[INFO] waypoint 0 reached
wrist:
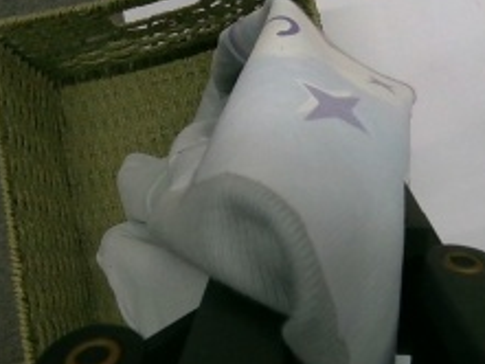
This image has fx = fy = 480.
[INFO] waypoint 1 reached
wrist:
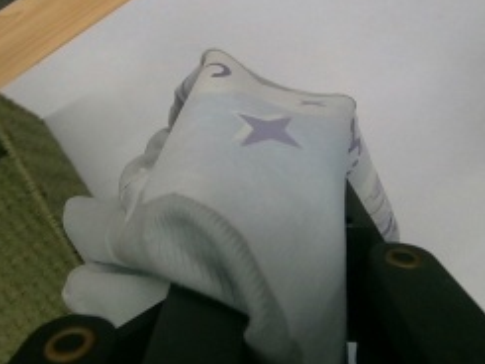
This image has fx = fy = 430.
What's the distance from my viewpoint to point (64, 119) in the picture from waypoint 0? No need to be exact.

47 cm.

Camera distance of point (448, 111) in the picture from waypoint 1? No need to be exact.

44 cm.

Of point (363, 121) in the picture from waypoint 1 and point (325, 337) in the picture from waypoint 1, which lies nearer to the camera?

Point (325, 337) in the picture from waypoint 1.

